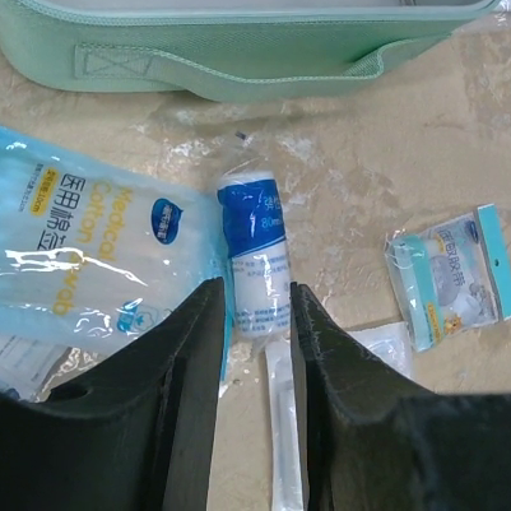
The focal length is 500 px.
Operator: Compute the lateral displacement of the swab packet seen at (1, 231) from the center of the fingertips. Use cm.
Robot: left by 11.3 cm
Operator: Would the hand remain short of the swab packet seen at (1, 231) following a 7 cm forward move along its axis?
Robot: no
